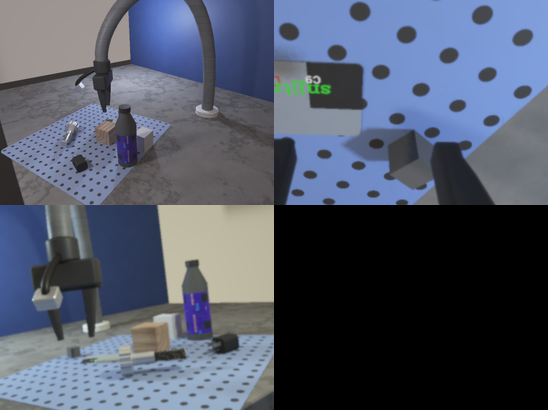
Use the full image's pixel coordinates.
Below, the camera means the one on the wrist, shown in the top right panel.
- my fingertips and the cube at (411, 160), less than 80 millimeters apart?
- yes
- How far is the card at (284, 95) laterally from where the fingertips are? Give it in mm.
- left: 45 millimeters
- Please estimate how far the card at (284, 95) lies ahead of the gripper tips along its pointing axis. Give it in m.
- about 0.048 meters
